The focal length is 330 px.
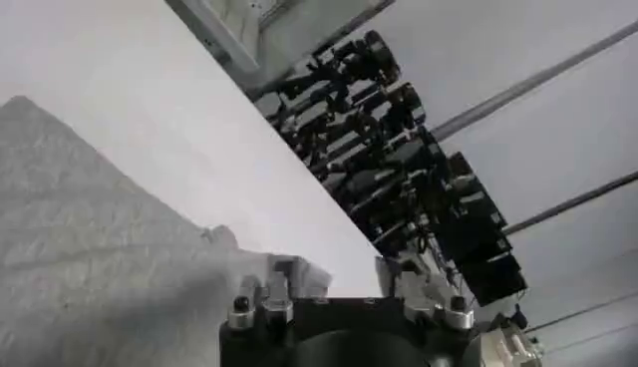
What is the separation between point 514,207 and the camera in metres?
2.491

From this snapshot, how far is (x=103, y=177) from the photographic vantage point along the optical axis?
220 millimetres

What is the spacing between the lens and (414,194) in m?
1.510

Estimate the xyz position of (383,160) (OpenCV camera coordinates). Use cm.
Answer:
(28.3, -12.4, 147.2)

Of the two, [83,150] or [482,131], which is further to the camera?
[482,131]

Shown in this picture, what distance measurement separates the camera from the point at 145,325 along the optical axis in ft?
0.647

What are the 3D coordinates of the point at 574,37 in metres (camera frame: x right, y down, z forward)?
(1.278, -0.755, 1.638)

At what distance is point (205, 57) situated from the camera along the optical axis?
460 millimetres

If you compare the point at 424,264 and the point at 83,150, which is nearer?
the point at 83,150

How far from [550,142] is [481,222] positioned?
89.3 cm

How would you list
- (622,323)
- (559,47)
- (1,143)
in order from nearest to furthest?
(1,143) → (559,47) → (622,323)

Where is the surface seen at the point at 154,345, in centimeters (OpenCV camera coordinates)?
(-10.0, 9.5, 19.6)

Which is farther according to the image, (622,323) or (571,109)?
(622,323)

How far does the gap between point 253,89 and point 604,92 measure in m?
2.119

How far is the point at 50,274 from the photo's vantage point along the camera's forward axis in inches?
6.55

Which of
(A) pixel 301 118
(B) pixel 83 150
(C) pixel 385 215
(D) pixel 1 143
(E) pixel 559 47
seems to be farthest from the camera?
(E) pixel 559 47

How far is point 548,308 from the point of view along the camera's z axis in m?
3.154

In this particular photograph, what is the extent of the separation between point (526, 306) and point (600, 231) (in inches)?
39.20

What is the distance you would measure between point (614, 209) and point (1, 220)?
3512 millimetres

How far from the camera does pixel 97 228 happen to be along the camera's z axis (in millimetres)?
200

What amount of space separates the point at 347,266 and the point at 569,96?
2015mm

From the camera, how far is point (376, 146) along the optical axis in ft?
4.371

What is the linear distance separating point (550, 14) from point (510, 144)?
74.6 centimetres
